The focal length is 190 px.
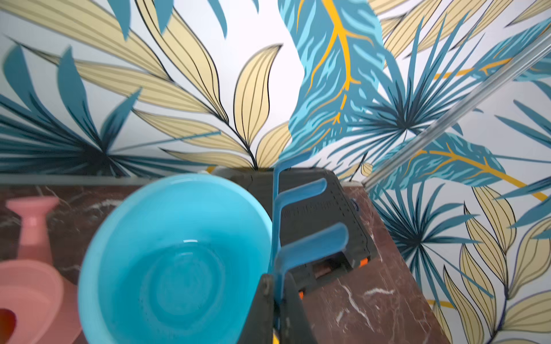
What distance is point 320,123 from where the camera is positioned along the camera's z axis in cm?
49.7

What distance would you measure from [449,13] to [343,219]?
1.520 feet

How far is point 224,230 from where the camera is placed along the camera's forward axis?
360mm

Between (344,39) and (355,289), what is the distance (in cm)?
55.4

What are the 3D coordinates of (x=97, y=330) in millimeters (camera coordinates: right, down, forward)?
(-151, 127, 163)

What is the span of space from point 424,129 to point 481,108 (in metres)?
0.139

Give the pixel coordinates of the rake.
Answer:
(312, 243)

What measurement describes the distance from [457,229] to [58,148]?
101.3cm

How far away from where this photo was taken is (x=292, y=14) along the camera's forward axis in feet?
0.957

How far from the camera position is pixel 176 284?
1.139 feet

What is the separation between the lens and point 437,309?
25.15 inches

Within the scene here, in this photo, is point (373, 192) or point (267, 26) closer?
point (267, 26)

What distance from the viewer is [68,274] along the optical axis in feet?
0.986

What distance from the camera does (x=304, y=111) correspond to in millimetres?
449

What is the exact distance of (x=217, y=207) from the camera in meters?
0.328

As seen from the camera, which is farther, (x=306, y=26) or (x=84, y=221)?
(x=84, y=221)

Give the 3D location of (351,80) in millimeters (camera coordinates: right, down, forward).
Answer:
(169, -185, 422)
